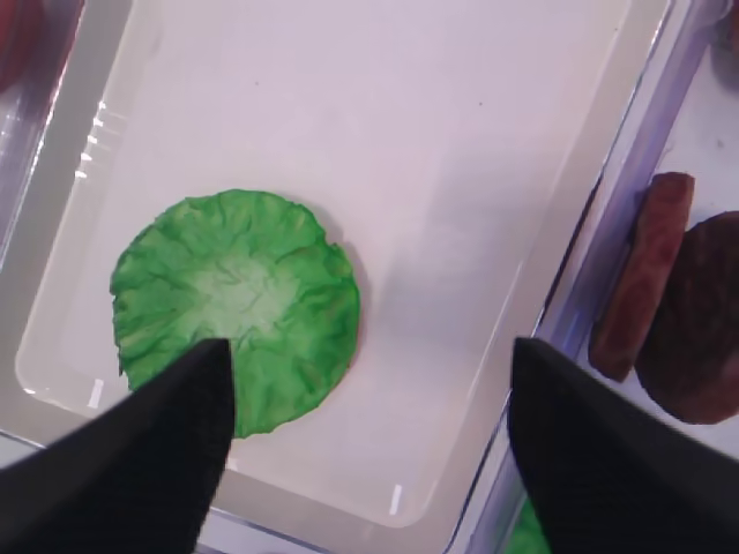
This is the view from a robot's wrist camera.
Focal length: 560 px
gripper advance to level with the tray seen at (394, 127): 0.183 metres
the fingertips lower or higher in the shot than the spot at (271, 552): higher
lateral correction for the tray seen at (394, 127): right
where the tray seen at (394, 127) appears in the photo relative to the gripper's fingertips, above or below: above
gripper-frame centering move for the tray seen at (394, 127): 0.012 metres right; 0.025 metres up
